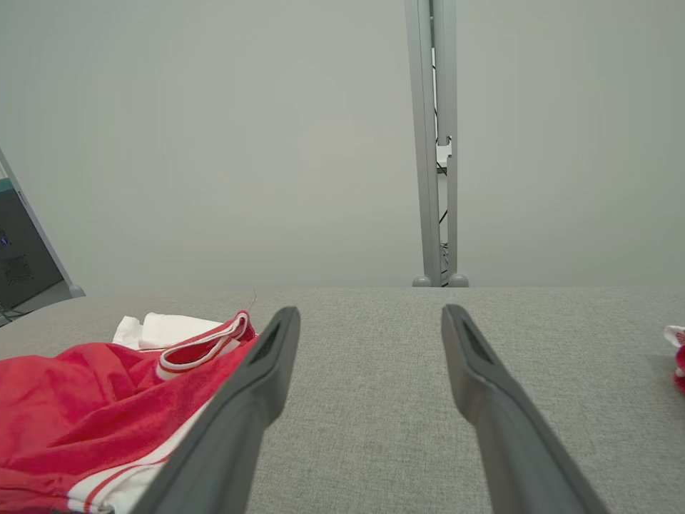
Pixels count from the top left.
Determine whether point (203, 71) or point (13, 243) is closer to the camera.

point (203, 71)

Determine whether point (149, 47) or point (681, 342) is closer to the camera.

point (681, 342)

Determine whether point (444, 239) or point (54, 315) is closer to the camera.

point (54, 315)

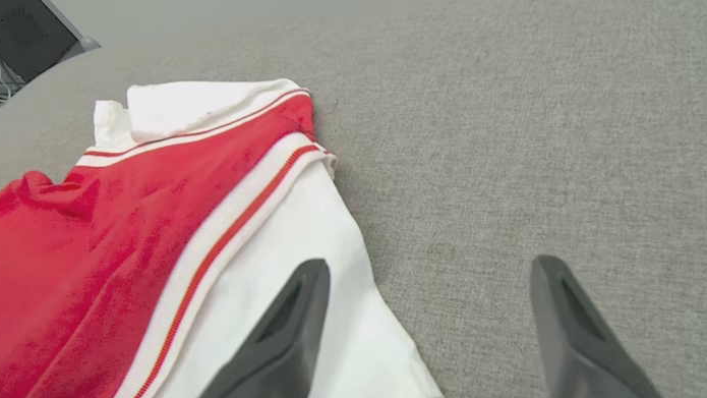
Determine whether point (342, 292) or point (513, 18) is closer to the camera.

point (342, 292)

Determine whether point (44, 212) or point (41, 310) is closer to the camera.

point (41, 310)

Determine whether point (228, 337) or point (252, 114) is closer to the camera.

point (228, 337)

